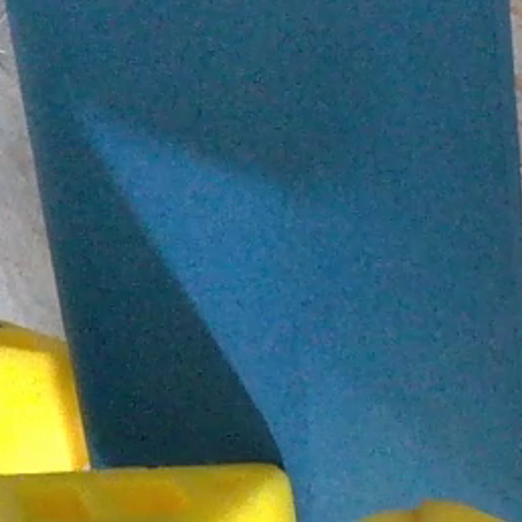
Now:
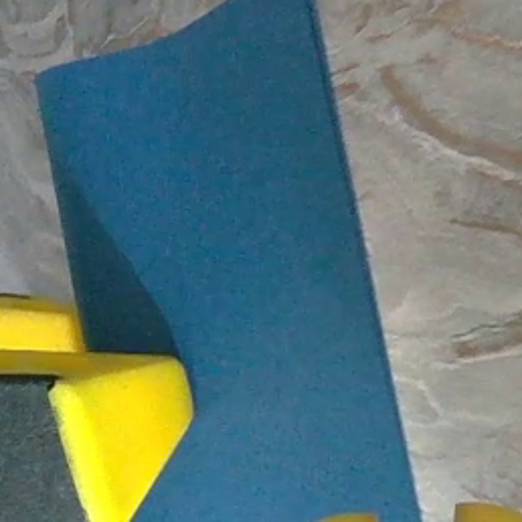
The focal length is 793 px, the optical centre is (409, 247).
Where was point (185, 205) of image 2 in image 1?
[356, 284]
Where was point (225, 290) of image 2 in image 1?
[423, 431]
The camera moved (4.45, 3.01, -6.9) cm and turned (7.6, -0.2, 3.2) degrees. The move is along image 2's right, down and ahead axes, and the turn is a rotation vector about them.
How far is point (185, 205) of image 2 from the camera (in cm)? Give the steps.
Match in image 1: (356, 284)
Lens distortion: small
Without the rotation = (356, 284) rotated by (-7.6, 0.2, -3.2) degrees = (363, 394)
Parallax in y = 394 − 205 = 189 px
Pixels from centre = 394 − 247 = 147 px
Depth = (focal length × move down − pixels from centre × move ahead) / parallax = (793 × 3.01 − 147 × (-6.9)) / 189 = (2386.93 − (-1014.3)) / 189 = 3401.23 / 189 = 18.0 cm
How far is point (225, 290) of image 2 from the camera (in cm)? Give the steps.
Match in image 1: (423, 431)
Lens distortion: small
Without the rotation = (423, 431) rotated by (-7.6, 0.2, -3.2) degrees = (440, 545)
Parallax in y = 545 − 290 = 255 px
Pixels from centre = 545 − 247 = 298 px
Depth = (focal length × move down − pixels from centre × move ahead) / parallax = (793 × 3.01 − 298 × (-6.9)) / 255 = (2386.93 − (-2056.2)) / 255 = 4443.13 / 255 = 17.4 cm
